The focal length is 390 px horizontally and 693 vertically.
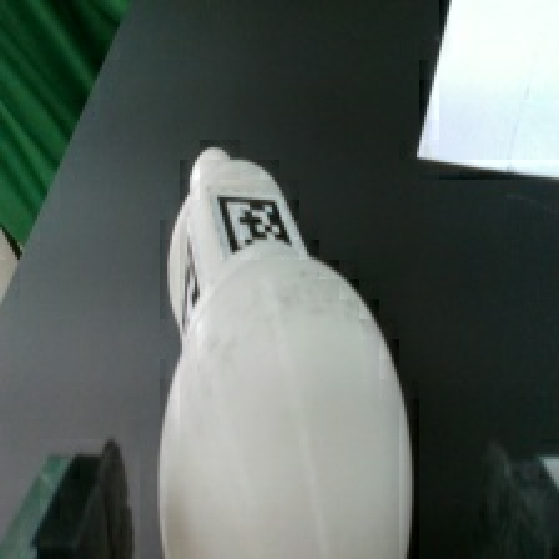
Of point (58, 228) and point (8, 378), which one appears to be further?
point (58, 228)

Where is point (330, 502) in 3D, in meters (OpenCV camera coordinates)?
(0.009, 0.024, 0.073)

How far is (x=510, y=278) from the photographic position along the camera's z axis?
0.119 meters

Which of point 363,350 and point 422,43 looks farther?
point 422,43

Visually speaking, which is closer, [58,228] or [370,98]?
[370,98]

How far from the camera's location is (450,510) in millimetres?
108

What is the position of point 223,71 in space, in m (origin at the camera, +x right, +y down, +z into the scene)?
(-0.034, -0.065, 0.224)

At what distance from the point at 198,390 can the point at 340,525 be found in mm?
31

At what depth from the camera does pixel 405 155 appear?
0.492 ft

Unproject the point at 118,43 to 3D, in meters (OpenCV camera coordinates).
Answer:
(-0.127, -0.100, 0.304)

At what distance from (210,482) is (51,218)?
0.802 ft

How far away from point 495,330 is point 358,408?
62mm

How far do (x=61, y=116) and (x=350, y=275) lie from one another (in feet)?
2.072

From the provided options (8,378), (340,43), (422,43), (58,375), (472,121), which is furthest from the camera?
(8,378)

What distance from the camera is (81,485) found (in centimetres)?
7.3

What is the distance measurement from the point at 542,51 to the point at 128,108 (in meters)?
0.232

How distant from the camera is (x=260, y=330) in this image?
79 mm

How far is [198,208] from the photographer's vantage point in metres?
0.121

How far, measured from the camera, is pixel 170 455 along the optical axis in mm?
82

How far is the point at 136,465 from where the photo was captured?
0.541 feet

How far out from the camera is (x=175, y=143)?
225mm

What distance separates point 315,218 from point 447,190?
5.0 centimetres

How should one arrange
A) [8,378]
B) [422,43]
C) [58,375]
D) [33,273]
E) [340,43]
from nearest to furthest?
[422,43]
[340,43]
[58,375]
[8,378]
[33,273]
